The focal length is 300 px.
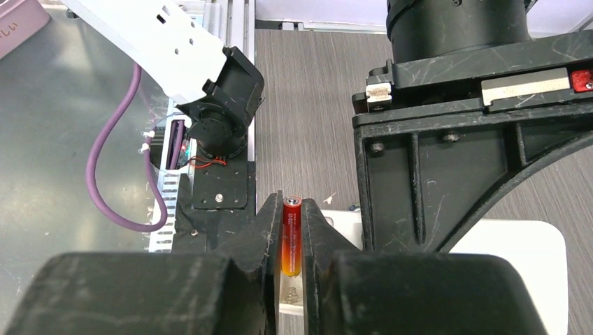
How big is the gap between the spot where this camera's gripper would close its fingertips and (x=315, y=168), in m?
0.287

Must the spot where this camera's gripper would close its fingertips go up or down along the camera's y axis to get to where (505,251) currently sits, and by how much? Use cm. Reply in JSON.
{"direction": "down", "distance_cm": 1.9}

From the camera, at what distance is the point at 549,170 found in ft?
1.558

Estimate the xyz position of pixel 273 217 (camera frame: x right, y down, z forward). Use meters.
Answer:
(-0.009, 0.018, 0.111)

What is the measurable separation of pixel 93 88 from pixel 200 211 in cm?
26.0

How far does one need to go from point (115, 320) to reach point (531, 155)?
5.56 inches

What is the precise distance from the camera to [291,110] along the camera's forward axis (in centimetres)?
47.1

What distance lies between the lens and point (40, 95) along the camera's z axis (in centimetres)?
43.5

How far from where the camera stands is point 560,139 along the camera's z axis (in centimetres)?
11.6

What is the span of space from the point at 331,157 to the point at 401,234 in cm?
31.6

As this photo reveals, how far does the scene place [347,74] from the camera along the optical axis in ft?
1.684

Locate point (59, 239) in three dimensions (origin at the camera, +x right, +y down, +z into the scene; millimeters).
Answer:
(-286, 86, 358)

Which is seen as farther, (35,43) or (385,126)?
(35,43)

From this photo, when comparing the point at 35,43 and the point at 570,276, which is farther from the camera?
the point at 35,43

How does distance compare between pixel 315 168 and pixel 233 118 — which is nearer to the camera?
pixel 233 118

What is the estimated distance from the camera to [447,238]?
0.127 metres

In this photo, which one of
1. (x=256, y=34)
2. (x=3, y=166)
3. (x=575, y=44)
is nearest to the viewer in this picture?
(x=575, y=44)

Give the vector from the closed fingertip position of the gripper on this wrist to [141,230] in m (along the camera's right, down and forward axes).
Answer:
(-0.140, 0.040, 0.126)

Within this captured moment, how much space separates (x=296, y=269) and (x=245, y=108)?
222 millimetres

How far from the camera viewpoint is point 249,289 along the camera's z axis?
0.047 m

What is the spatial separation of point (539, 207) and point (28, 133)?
738 mm

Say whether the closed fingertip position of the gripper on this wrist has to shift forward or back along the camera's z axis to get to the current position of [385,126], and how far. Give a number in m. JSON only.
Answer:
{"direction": "back", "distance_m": 0.028}

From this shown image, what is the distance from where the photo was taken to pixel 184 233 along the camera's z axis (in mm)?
374

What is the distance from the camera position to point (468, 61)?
0.110 m

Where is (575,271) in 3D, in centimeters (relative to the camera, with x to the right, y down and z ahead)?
(38.0, 14.2, 41.1)

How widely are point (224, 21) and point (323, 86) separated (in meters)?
0.217

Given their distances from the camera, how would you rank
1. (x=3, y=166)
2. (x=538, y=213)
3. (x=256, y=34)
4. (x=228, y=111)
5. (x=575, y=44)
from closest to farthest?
(x=575, y=44) < (x=228, y=111) < (x=3, y=166) < (x=538, y=213) < (x=256, y=34)
